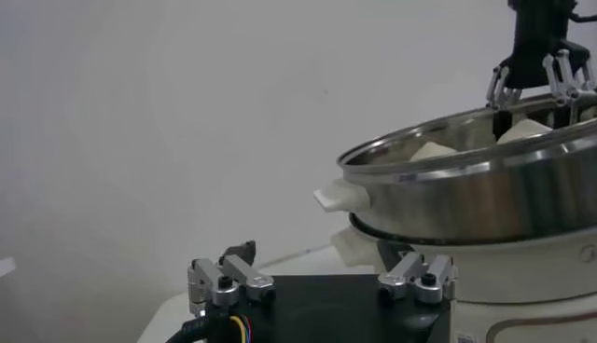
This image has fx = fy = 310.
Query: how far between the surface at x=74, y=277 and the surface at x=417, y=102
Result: 83.0 centimetres.
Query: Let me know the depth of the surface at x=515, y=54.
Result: 37.3 centimetres.
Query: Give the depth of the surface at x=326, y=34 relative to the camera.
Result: 62.5 centimetres.
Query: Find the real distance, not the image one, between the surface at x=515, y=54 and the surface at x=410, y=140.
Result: 16.7 centimetres.
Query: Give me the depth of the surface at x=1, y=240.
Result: 62.4 centimetres.
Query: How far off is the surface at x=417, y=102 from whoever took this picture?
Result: 66.5 centimetres.
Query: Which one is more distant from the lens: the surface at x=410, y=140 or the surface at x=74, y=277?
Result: The surface at x=74, y=277.
